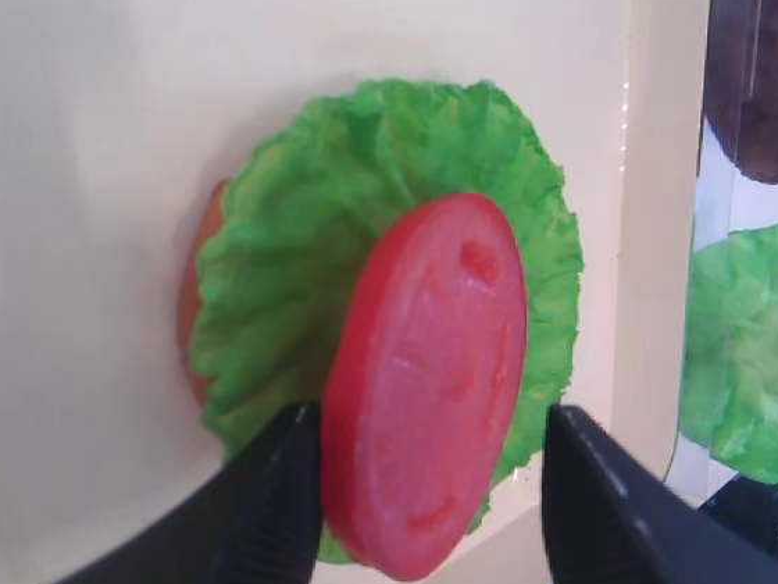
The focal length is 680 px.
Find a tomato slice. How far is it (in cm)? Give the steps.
Pixel: (427, 380)
Edge pixels: (372, 566), (477, 195)
Apparent span = sqrt((477 - 372)^2 + (566 - 195)^2) = 386 px
Actual span ≈ 7.0 cm
Depth = focal length * actual span / apparent span = 680 * 7.0 / 386 = 12.3 cm
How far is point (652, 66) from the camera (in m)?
0.230
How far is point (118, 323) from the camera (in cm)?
13.6
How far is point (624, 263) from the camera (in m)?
0.256
